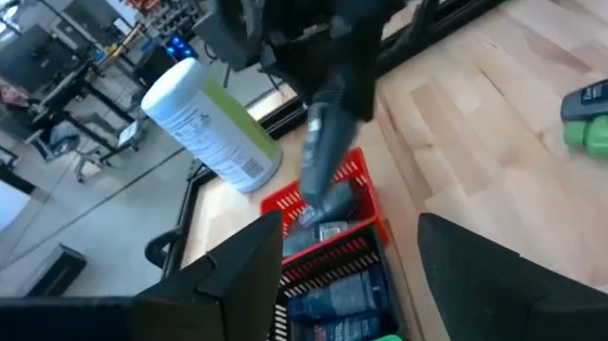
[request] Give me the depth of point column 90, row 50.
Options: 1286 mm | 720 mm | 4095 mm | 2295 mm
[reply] 4095 mm
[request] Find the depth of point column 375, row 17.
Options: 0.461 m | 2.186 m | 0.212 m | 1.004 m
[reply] 0.212 m
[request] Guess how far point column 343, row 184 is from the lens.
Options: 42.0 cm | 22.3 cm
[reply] 42.0 cm
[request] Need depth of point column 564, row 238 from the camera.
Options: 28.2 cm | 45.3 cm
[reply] 28.2 cm
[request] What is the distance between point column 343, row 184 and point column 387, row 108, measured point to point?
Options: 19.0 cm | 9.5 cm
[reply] 19.0 cm
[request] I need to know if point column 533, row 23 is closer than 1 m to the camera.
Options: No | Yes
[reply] Yes
